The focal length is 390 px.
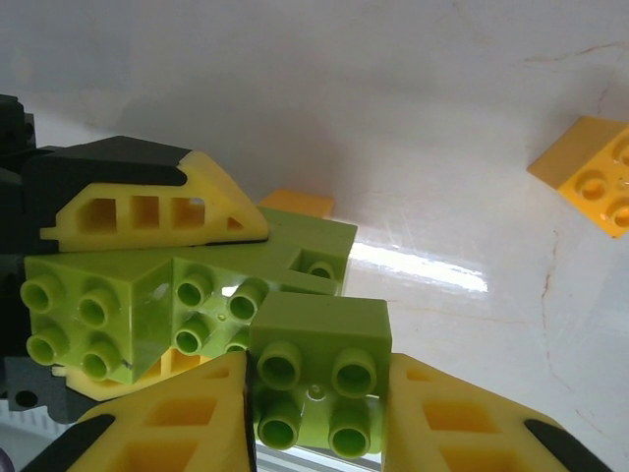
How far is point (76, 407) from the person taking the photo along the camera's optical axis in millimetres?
119

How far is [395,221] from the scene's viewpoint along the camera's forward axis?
20.3cm

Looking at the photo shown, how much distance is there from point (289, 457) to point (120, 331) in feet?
0.763

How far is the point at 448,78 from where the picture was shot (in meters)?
0.174

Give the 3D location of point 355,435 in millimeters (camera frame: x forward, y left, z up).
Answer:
(87, -10, -45)

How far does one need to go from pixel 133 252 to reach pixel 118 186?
1.9 centimetres

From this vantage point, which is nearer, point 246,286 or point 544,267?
point 246,286

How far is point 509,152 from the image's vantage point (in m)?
0.180

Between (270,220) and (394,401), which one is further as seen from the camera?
(270,220)

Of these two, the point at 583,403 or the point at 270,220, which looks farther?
the point at 583,403

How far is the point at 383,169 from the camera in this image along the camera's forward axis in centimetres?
19.4

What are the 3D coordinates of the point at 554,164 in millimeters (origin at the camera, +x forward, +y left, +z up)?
(161, -102, 30)

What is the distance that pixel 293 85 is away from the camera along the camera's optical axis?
188 millimetres

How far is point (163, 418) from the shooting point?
6.9 centimetres

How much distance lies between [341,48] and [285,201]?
76mm

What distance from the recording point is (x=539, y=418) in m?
0.064

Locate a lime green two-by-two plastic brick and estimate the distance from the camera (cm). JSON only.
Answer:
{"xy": [318, 379], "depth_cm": 8.6}

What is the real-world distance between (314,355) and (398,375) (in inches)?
0.72
